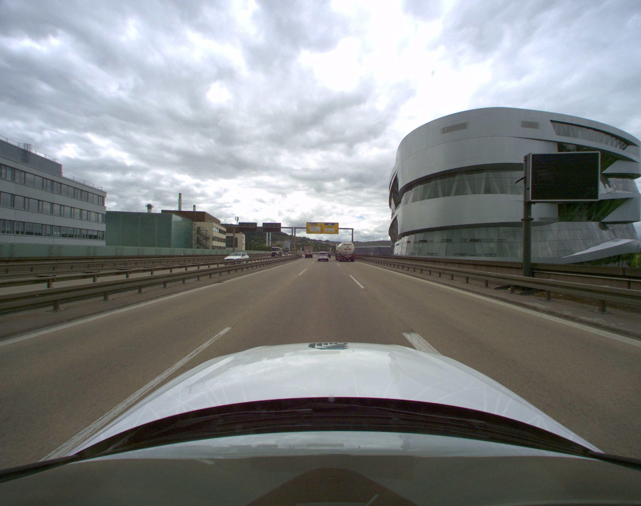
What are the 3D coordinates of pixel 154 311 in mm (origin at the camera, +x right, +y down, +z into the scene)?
(-4579, 1604, 6457)

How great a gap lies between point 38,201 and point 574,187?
200ft

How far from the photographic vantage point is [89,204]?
1873 inches

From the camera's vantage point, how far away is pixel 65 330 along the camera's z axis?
16.2 feet

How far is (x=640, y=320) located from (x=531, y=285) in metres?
2.30

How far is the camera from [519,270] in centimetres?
914

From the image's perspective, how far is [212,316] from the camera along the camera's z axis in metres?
5.93

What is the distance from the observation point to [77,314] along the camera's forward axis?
235 inches

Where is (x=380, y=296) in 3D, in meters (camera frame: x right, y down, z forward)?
(1.91, 1.52, 8.21)

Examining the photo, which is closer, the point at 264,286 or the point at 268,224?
the point at 264,286

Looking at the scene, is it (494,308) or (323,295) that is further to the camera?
(323,295)

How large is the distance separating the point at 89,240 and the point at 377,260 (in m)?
56.5

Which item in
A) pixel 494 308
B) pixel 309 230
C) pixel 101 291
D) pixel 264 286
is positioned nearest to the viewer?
pixel 494 308

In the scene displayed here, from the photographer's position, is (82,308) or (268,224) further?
(268,224)

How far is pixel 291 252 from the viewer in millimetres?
59587

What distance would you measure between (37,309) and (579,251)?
301 feet

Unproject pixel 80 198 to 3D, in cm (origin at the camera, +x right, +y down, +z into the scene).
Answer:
(-4630, -997, 4540)

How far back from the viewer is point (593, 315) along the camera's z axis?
5.15 metres

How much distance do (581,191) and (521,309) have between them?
5.12 m

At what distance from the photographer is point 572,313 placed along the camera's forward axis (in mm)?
5399

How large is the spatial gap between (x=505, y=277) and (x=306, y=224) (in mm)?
55341

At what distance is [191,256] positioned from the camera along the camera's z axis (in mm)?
39732

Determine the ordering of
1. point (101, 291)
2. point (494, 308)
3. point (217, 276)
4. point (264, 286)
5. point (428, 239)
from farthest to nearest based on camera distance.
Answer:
point (428, 239) > point (217, 276) > point (264, 286) > point (101, 291) > point (494, 308)
